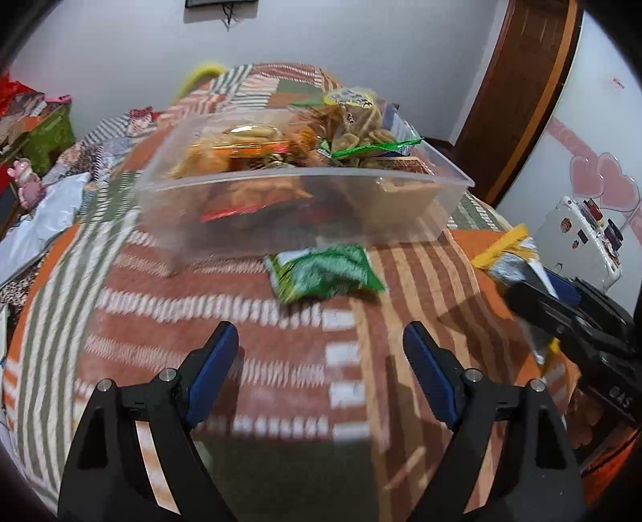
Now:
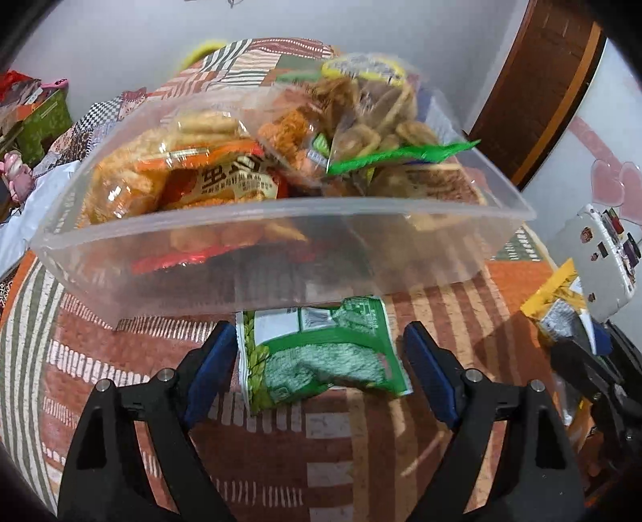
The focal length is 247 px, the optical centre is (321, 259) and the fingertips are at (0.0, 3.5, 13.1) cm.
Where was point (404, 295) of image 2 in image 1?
[384, 245]
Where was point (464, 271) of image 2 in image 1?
[430, 234]
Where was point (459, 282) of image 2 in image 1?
[427, 241]
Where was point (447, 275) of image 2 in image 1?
[418, 237]
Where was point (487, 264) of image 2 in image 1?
[450, 230]
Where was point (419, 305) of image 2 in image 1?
[396, 251]
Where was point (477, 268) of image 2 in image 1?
[440, 230]
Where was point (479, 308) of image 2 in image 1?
[444, 256]
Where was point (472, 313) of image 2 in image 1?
[438, 258]
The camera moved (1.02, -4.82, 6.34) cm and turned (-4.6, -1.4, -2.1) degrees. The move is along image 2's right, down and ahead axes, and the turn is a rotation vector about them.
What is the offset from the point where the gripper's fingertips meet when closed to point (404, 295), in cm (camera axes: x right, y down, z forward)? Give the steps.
In image 1: (384, 245)
Lens distortion: small
With the camera's turn undone = (384, 245) rotated by (4.6, 1.4, 2.1) degrees = (392, 227)
Parallax in y = 227 − 295 = -68 px
Pixels from centre = 227 − 259 = -32 px
Depth = (focal length × move down − pixels from centre × move ahead) / parallax = (247 × (-4.82) − (-32) × 6.34) / (-68) = (-1190.54 − (-202.88)) / (-68) = -987.66 / (-68) = 14.5 cm
Right of the camera ≈ 5.1 cm
Down from the camera ≈ 2.2 cm
Offset = (right, down, depth) − fingertips = (5.1, 2.2, 14.5) − (0.0, 3.5, 13.1) = (5.1, -1.3, 1.4) cm
Between the fingers? no
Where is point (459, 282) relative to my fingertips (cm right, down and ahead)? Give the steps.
In image 1: (427, 241)
Lens distortion: too large to triangulate
Depth ≈ 15.7 cm
Right of the camera ≈ 9.9 cm
Down from the camera ≈ 1.7 cm
Offset = (right, down, depth) − fingertips = (9.9, 1.7, 15.7) − (0.0, 3.5, 13.1) = (9.9, -1.8, 2.6) cm
Between the fingers? no
